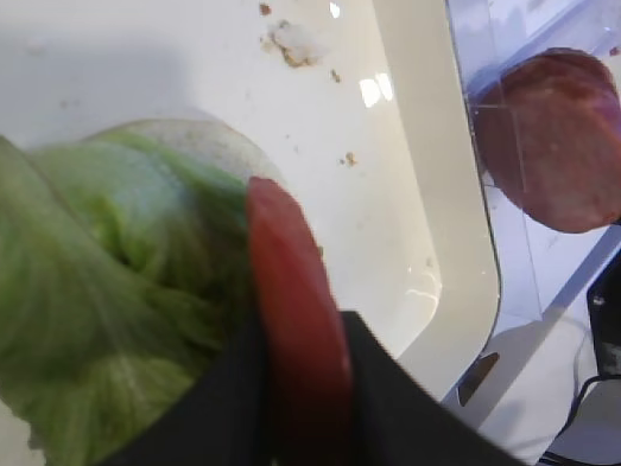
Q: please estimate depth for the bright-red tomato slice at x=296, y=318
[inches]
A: 3.9 in
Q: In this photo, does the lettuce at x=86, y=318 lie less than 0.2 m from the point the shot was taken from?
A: Yes
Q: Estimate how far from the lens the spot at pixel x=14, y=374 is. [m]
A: 0.123 m
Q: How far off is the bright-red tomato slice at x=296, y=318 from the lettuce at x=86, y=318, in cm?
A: 5.2 cm
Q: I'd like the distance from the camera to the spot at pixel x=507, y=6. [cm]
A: 26.2 cm
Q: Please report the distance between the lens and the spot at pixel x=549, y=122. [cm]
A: 21.6 cm
